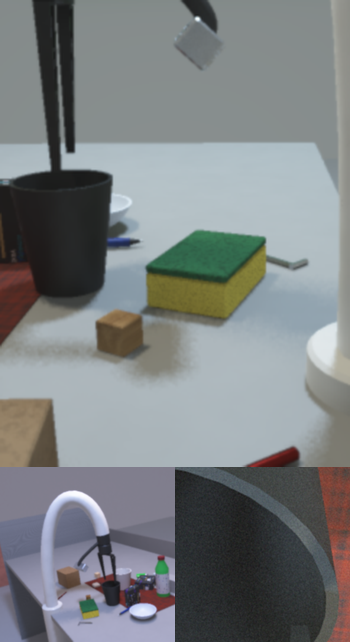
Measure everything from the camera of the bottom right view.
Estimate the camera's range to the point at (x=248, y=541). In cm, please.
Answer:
19.6 centimetres.
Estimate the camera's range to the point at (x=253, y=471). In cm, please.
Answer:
11.7 centimetres.
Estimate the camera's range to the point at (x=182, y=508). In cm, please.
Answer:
20.5 centimetres.
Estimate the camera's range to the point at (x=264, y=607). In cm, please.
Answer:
17.4 centimetres.
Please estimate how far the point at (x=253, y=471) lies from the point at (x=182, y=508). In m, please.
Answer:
0.092 metres.
